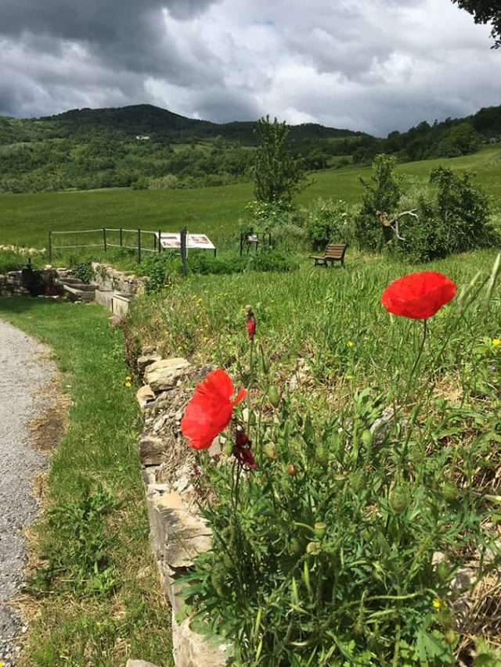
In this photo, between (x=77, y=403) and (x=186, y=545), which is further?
(x=77, y=403)

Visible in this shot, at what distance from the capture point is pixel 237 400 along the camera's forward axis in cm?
129

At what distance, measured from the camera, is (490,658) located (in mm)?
1425

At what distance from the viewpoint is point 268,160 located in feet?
73.3

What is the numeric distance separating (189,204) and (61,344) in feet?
112

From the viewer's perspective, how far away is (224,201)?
1688 inches

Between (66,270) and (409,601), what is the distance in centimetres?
1868

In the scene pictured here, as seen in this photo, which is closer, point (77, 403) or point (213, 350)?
point (213, 350)

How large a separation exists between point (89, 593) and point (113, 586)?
0.15 meters

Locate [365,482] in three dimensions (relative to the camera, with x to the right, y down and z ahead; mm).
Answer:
(418, 543, 1810)

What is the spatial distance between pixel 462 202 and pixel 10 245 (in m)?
22.4

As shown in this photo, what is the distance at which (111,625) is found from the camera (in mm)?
2822

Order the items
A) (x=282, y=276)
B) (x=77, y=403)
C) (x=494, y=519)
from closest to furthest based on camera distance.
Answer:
(x=494, y=519), (x=77, y=403), (x=282, y=276)

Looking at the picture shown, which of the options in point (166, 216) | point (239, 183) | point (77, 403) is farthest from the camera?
point (239, 183)

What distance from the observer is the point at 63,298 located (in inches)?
650

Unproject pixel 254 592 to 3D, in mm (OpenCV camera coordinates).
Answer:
(13, 807, 1545)

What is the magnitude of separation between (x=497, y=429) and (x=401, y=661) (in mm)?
1092

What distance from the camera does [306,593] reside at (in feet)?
5.16

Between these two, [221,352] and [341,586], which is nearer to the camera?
[341,586]

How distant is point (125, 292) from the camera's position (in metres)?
14.4

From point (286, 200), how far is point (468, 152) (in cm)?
4674

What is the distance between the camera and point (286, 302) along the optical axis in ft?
16.4

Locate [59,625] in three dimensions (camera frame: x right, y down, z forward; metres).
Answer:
(-1.10, 1.70, 2.88)
